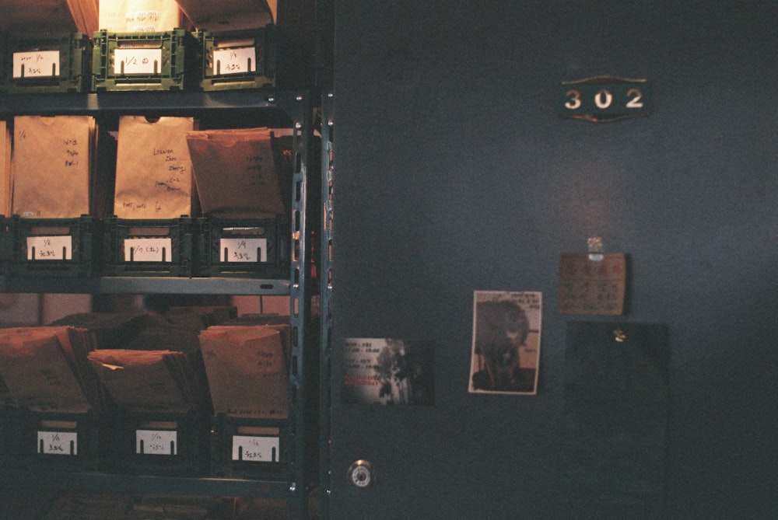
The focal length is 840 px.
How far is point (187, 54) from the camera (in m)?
1.486
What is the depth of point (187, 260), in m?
1.482
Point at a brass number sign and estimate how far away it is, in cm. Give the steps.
Position in the image: (605, 99)
Edge pixels: (561, 100), (650, 97)
Apparent size = sqrt((650 - 561)^2 + (100 - 97)^2) = 89 px
Physical size: about 12.5 cm
Distance from the camera = focal length * physical size / apparent size = 840 * 12.5 / 89 = 118.0 cm
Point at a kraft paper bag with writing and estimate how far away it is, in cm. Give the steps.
Position in the image: (240, 173)
Edge pixels: (187, 136), (288, 210)
Apparent size = sqrt((288 - 187)^2 + (210 - 136)^2) = 125 px
Physical size: about 21.7 cm
Distance from the camera = focal length * physical size / apparent size = 840 * 21.7 / 125 = 145.8 cm
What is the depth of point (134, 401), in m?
1.490
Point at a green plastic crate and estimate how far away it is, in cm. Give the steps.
Position in the image: (145, 61)
Edge pixels: (92, 62), (198, 60)
Apparent size = sqrt((198 - 92)^2 + (62 - 60)^2) = 106 px
Physical size: about 18.9 cm
Distance from the camera = focal length * physical size / apparent size = 840 * 18.9 / 106 = 149.8 cm
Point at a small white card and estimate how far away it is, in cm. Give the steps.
Position in the image: (255, 448)
Edge pixels: (233, 447), (278, 450)
Apparent size = sqrt((278 - 233)^2 + (450 - 447)^2) = 45 px
Physical size: about 7.9 cm
Distance from the camera = focal length * physical size / apparent size = 840 * 7.9 / 45 = 147.5 cm
